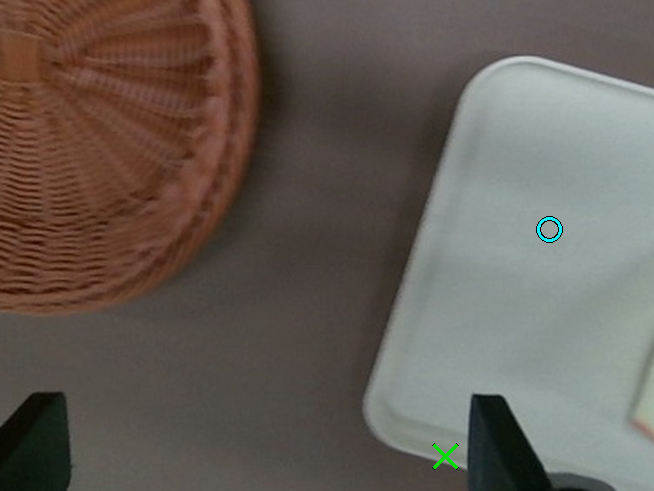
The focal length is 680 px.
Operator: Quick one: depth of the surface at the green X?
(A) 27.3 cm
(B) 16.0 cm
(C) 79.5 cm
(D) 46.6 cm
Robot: D
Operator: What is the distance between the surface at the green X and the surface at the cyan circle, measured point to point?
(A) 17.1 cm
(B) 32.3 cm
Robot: A
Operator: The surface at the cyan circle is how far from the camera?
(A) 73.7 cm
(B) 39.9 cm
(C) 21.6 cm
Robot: B
